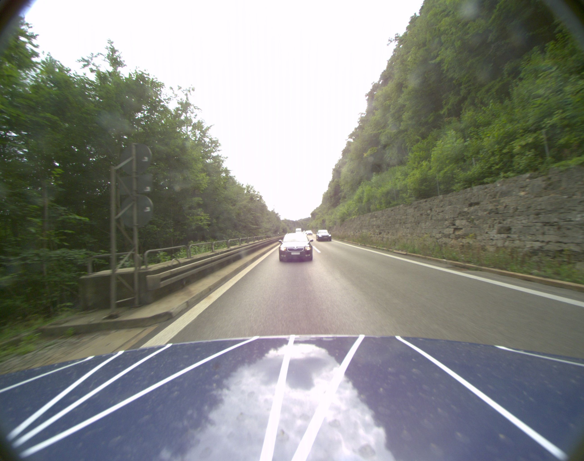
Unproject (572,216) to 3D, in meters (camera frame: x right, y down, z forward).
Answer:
(7.61, -0.43, 5.59)

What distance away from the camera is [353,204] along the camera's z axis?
31.1 m

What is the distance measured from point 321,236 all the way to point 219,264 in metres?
23.8

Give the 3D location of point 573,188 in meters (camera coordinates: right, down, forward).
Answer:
(7.77, -1.22, 5.70)

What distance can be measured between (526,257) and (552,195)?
6.39 ft

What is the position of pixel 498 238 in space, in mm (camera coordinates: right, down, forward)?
(7454, 204, 7445)

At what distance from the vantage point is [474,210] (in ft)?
28.8

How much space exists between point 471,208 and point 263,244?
14.1 meters

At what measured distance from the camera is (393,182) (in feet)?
69.2

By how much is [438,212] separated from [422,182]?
11.6ft

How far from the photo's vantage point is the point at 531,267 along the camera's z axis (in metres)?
5.90

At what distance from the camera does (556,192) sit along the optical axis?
606 centimetres

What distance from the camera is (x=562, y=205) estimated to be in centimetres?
583

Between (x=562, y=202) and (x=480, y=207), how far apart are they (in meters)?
2.78

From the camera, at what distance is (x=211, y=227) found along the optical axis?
79.9 feet

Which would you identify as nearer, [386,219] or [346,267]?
[346,267]

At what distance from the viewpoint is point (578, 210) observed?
5468mm

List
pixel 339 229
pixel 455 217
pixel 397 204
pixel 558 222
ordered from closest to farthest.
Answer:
1. pixel 558 222
2. pixel 455 217
3. pixel 397 204
4. pixel 339 229

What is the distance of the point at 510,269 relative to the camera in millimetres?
6372

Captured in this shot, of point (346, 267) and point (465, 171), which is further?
point (465, 171)

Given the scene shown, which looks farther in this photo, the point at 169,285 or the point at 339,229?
the point at 339,229

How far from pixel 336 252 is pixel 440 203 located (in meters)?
6.71

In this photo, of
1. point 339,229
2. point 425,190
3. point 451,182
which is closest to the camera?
point 451,182
